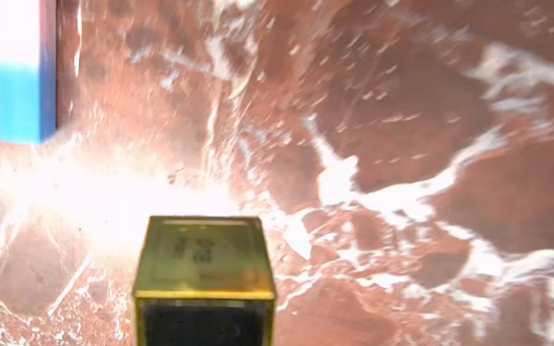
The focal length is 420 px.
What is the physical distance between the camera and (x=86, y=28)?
16.8 centimetres

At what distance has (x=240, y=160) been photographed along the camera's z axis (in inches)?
7.65

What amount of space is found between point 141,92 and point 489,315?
7.84 inches

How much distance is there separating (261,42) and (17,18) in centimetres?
10.0

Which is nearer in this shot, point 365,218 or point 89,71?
point 89,71

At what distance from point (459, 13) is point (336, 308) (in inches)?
5.45

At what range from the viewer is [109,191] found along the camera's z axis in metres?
0.19

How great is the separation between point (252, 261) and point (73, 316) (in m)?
0.18

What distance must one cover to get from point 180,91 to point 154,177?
0.04 meters

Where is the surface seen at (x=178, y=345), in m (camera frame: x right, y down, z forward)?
(-0.017, 0.027, 0.069)

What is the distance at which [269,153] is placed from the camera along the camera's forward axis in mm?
195

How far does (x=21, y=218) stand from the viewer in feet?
0.63

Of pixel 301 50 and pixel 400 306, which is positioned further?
pixel 400 306

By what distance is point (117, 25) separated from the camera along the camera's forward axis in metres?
0.17

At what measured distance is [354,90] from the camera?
0.625ft

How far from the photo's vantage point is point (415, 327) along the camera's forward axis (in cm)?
23.2

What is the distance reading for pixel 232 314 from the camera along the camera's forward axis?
68 mm

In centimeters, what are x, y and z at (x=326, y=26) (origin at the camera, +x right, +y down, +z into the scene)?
(1.9, -5.8, 18.1)

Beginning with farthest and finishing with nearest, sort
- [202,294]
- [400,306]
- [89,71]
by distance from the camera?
[400,306] → [89,71] → [202,294]

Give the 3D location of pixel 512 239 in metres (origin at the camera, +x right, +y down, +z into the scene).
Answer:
(0.107, 0.028, 0.221)

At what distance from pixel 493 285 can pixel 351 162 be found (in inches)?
3.66

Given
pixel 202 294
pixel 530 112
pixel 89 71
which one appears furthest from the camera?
pixel 530 112

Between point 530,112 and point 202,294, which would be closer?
point 202,294
